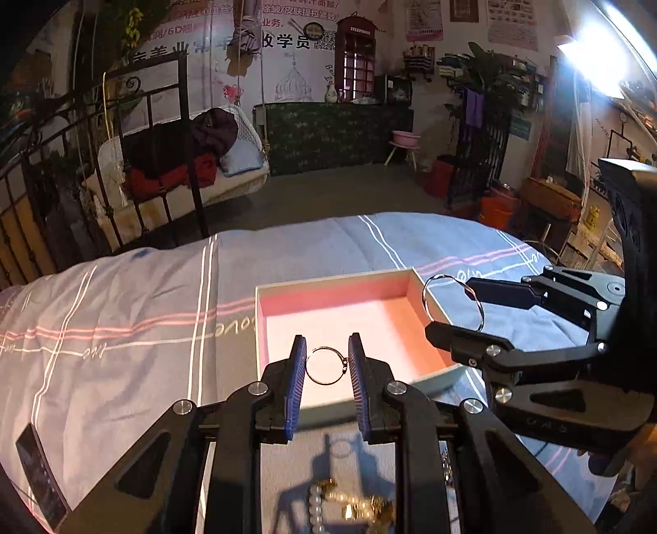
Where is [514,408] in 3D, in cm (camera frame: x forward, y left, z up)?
(6.6, -7.0, -4.9)

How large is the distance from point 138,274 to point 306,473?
1.431ft

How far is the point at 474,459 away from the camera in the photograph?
4.5cm

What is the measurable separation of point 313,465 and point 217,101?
277.0cm

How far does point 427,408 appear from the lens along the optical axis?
2.59 inches

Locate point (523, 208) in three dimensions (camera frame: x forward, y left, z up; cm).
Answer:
(170.4, -176.0, 61.7)

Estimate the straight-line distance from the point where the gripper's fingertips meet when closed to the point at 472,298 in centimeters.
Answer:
11.6

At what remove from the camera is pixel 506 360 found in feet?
0.289

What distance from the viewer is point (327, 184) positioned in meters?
2.161

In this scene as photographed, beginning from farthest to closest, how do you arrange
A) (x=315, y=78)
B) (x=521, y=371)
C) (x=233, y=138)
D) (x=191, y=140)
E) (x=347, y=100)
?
(x=347, y=100) > (x=315, y=78) > (x=233, y=138) > (x=191, y=140) > (x=521, y=371)

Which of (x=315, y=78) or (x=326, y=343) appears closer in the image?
(x=326, y=343)

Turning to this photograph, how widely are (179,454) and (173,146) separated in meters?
1.664

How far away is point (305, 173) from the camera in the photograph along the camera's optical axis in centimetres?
241.4

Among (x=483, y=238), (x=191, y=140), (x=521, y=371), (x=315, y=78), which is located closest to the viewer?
(x=521, y=371)

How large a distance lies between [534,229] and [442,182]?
98.5 cm

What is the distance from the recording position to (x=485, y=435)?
51 millimetres

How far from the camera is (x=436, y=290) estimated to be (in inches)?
13.92

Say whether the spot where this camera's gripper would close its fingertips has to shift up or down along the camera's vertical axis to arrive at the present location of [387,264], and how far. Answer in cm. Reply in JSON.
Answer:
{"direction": "up", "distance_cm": 5.5}

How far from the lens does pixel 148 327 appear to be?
11.50 inches

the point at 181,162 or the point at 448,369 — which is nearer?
the point at 448,369

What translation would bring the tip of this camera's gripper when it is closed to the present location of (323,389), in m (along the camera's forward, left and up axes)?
(0.108, 0.005, -0.080)

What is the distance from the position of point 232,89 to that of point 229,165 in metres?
1.388

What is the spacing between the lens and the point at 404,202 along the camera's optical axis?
191.4 cm

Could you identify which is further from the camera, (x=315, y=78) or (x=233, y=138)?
(x=315, y=78)

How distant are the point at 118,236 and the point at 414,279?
3.239 ft

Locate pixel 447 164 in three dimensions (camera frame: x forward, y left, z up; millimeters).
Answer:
(1780, -994, 931)

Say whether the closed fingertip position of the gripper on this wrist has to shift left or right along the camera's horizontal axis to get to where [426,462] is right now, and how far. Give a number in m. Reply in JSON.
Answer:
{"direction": "right", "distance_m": 0.024}
